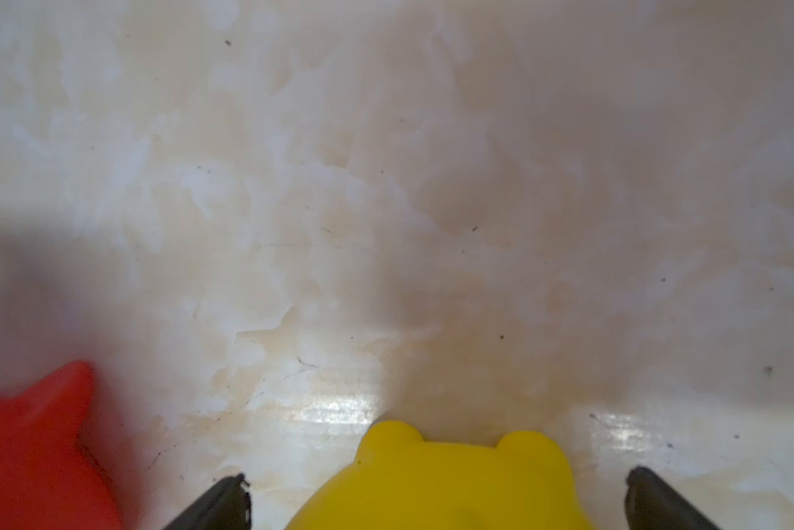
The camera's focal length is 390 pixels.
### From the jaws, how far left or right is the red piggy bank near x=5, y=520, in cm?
left: 13.1 cm

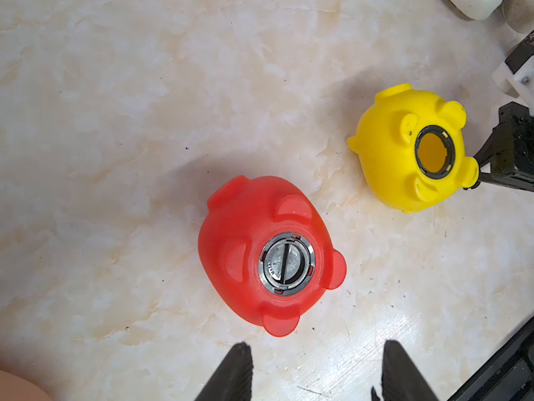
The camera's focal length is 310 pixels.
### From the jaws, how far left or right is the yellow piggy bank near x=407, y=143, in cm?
right: 8.3 cm

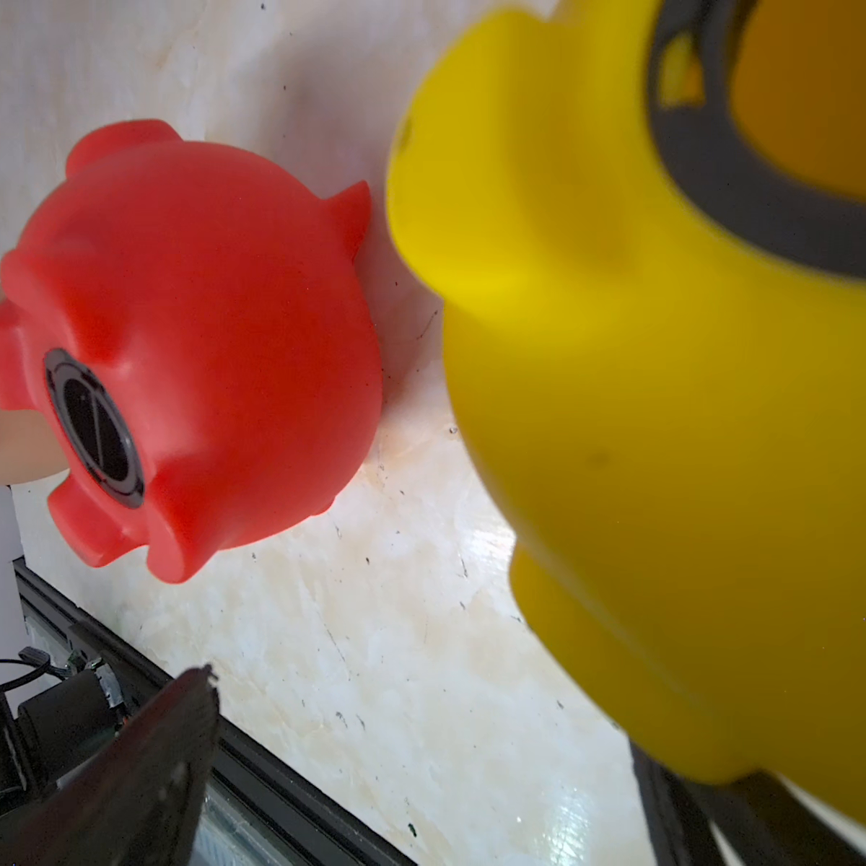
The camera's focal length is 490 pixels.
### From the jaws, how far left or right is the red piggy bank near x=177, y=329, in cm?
left: 5.4 cm

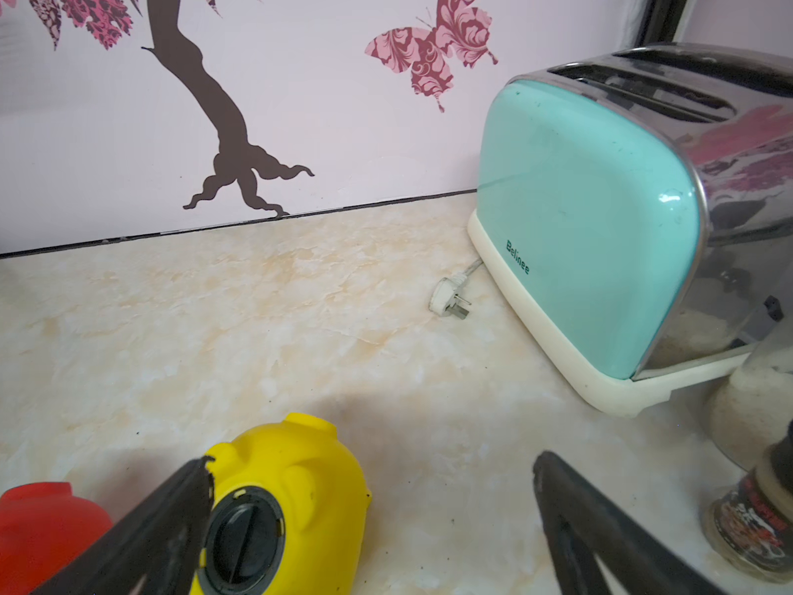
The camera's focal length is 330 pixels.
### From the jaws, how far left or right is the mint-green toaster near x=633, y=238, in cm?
right: 15.7 cm

